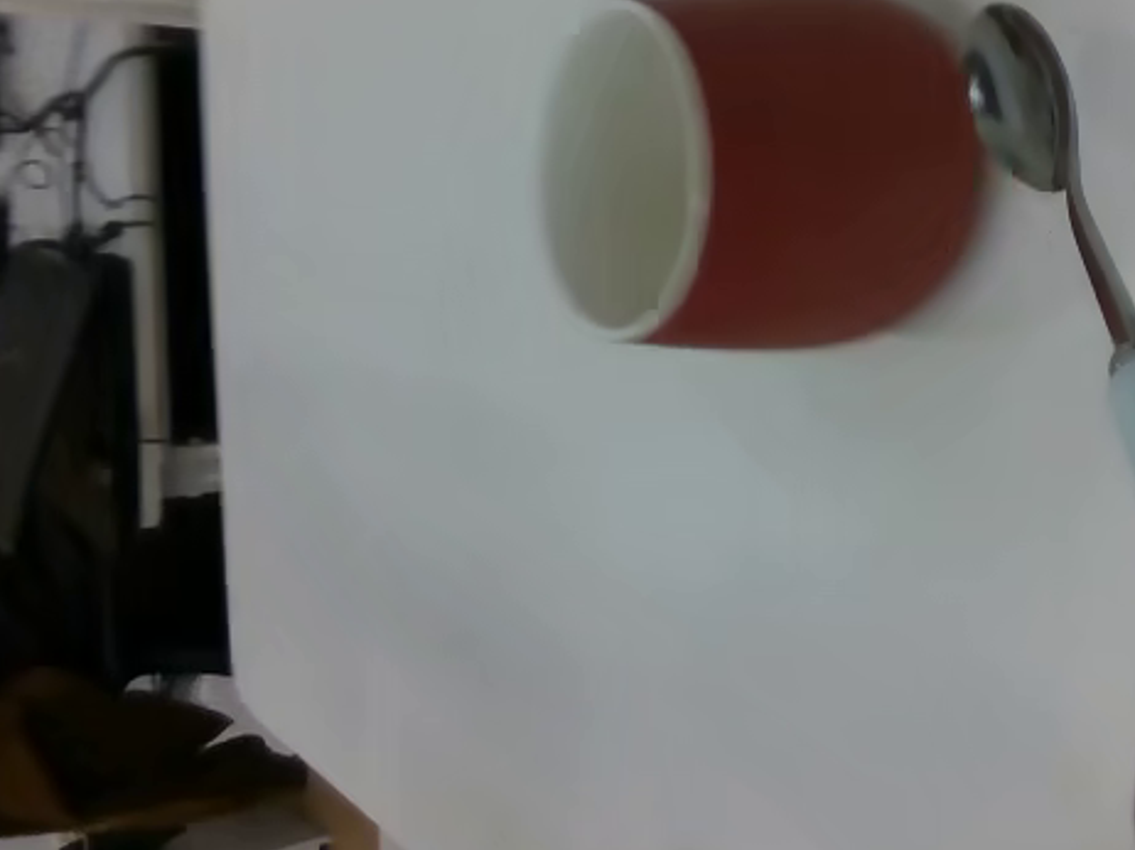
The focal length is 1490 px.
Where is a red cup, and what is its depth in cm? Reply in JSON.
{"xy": [767, 160], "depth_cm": 31.8}
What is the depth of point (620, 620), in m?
0.521
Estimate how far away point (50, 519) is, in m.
1.297
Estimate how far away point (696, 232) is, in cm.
31.4
